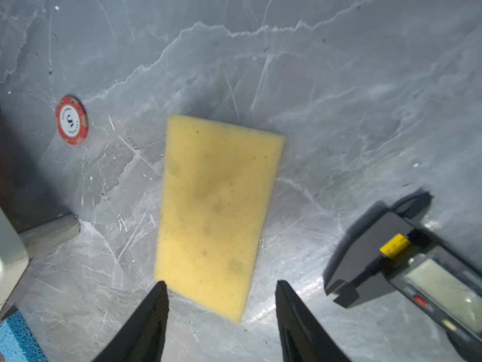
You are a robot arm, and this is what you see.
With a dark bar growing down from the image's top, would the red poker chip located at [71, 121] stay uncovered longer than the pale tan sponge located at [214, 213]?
no
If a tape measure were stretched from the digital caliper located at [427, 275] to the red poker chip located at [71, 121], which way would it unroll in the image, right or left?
left
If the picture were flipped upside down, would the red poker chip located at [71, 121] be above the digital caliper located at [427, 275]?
no
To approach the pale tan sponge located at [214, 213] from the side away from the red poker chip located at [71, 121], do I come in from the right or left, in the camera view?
right
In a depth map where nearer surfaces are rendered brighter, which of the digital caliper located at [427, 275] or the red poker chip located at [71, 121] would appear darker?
the red poker chip
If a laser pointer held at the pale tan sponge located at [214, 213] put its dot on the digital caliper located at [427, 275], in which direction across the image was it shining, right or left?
right
